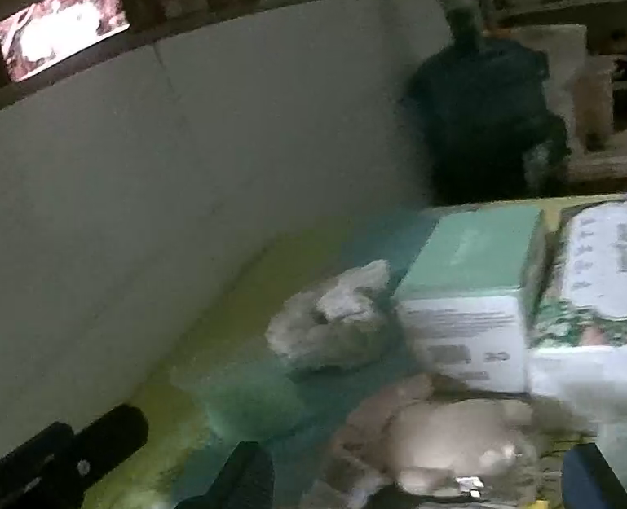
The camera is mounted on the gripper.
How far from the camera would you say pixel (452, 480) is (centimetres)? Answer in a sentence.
Along the camera's viewing axis, pixel (452, 480) is 16.5 centimetres out.
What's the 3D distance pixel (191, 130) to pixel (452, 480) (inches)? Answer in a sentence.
The estimated distance from pixel (452, 480) to pixel (191, 130) is 17.1 inches.
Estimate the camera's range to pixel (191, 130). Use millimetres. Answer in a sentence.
Pixel (191, 130) sits 501 millimetres from the camera.
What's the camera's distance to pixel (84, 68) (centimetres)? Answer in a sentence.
In this image, the depth of pixel (84, 68) is roughly 39.5 centimetres.
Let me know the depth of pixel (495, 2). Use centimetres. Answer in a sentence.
Pixel (495, 2) has a depth from the camera of 163.2 centimetres.
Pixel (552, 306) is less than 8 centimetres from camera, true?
no
